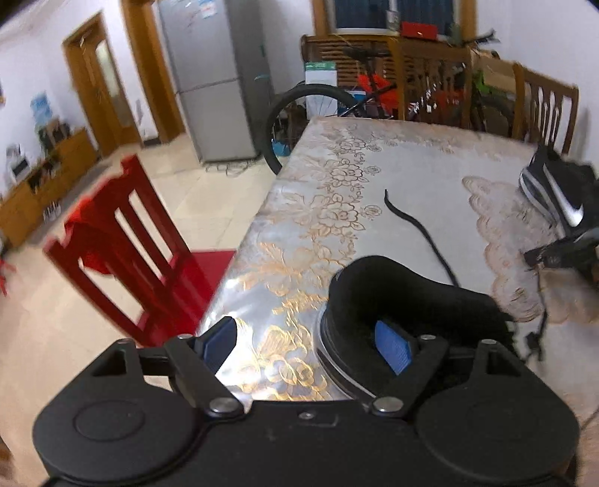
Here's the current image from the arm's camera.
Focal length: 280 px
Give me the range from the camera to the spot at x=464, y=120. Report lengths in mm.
1064
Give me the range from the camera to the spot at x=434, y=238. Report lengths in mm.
344
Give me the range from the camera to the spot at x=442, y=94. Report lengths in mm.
1067
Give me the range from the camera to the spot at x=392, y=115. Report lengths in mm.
1422
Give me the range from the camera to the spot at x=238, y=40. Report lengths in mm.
1409
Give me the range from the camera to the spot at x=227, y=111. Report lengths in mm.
1754
